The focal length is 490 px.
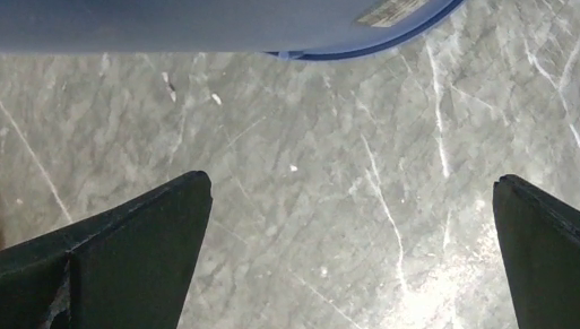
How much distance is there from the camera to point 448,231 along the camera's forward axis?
0.302 metres

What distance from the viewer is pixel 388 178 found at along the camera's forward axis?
30.6 cm

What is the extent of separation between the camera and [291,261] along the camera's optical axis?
346 mm

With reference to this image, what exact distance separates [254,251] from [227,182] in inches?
2.04

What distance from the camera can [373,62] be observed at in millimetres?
288

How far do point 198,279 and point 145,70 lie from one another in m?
0.153

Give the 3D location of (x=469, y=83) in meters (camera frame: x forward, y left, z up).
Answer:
(0.272, -0.105, 0.047)

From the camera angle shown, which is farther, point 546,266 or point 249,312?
point 249,312

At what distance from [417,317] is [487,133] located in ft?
0.435

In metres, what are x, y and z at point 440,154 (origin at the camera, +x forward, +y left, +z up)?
(0.290, -0.092, 0.006)

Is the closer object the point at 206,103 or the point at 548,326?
the point at 548,326

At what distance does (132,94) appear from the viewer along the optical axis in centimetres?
35.2

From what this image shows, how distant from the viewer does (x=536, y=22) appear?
250 millimetres

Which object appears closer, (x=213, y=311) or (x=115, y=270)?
(x=115, y=270)

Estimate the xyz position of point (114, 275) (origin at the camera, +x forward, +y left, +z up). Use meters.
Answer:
(0.103, 0.033, -0.021)

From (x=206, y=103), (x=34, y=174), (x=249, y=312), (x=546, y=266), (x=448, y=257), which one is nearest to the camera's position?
(x=546, y=266)

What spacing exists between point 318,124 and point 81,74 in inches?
6.77

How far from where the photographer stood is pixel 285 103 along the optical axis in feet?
1.035

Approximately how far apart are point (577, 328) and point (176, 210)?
95mm

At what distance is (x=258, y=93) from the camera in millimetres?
320

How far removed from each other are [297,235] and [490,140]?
142 mm

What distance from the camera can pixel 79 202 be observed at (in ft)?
1.289

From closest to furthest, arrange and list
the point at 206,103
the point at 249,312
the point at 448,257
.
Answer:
the point at 448,257 → the point at 206,103 → the point at 249,312
